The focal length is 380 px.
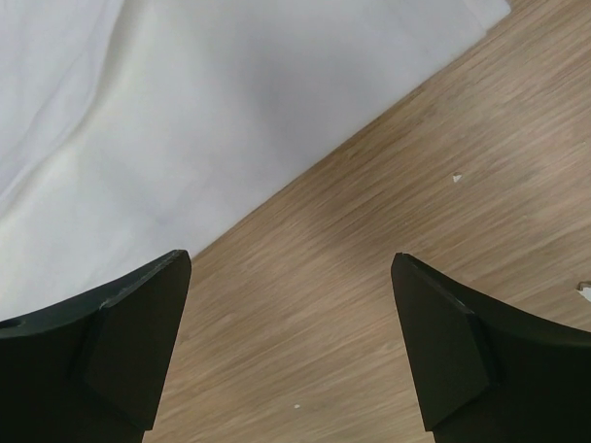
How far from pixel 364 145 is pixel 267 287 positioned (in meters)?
0.103

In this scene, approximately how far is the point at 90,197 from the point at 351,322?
182 millimetres

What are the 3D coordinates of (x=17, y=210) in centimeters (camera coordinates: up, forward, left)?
(0.8, 26.0, 19.2)

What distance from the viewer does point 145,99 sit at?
210mm

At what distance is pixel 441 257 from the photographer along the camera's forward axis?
0.665ft

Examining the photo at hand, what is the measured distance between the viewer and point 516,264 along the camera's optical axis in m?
0.195

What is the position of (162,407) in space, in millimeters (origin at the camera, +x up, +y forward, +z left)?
(-145, 296, 103)

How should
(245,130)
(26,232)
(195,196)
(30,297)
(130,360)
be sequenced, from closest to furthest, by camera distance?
(130,360)
(245,130)
(195,196)
(26,232)
(30,297)

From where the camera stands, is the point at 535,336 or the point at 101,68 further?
the point at 101,68

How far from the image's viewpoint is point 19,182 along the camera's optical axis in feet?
0.824

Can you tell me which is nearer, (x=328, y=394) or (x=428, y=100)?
(x=428, y=100)

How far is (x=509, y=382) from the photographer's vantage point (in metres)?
0.069

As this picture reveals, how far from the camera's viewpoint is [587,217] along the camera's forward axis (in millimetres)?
179

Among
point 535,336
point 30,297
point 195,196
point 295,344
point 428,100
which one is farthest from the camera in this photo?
point 30,297

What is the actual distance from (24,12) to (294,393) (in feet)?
0.929

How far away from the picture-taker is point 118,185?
23.4 cm

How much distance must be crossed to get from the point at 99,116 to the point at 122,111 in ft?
0.054

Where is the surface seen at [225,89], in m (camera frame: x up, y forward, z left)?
(0.069, 0.198, 0.036)

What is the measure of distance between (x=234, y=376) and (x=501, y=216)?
0.651 ft

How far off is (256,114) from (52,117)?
0.430 feet

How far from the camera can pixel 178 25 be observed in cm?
19.2

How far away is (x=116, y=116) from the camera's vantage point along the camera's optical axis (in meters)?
0.218

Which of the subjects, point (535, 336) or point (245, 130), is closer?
point (535, 336)
